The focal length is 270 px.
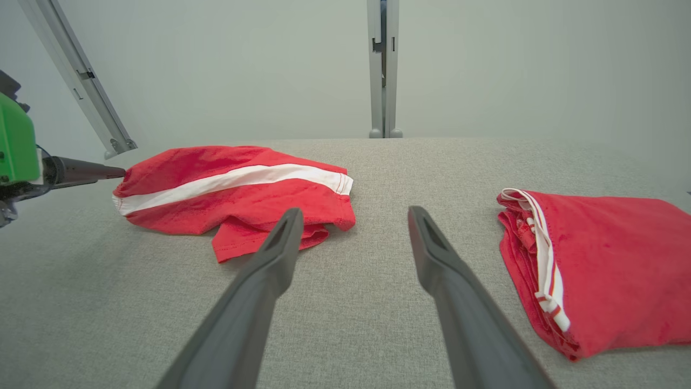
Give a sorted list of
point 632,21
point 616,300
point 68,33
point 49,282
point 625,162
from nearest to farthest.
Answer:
point 616,300 → point 49,282 → point 625,162 → point 632,21 → point 68,33

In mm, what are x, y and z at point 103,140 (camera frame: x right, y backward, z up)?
(-874, -932, 189)

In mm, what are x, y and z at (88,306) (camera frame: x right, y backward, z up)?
(-271, -268, -120)

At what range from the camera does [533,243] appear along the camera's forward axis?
0.247 m

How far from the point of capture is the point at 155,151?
578 millimetres

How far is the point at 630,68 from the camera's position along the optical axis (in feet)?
2.154

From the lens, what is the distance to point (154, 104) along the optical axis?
3.168 ft

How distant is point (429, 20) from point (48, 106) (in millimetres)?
1135

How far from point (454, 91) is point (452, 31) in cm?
16.1

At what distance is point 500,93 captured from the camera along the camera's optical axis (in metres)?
0.762

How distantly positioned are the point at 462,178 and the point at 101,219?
1.717ft

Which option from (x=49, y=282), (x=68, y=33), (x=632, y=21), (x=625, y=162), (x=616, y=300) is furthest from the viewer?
(x=68, y=33)

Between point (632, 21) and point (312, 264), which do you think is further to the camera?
point (632, 21)

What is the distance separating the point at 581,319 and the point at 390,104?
2.481 feet

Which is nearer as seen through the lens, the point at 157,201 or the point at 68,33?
the point at 157,201

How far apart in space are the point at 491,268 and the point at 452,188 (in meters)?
0.128

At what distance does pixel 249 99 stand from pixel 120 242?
686mm

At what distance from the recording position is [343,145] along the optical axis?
0.510 meters

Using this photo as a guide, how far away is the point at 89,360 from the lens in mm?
232

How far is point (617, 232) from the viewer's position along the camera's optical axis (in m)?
0.245

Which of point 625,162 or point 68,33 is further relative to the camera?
point 68,33

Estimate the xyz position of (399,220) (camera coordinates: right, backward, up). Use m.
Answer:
(0.064, -0.316, -0.033)

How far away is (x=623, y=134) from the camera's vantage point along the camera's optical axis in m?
0.750
